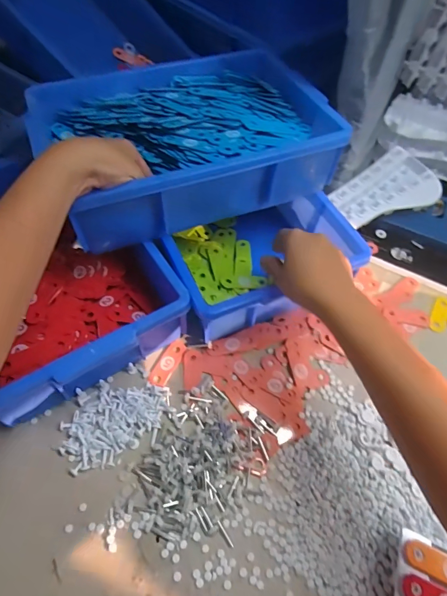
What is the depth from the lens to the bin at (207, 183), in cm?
51.1
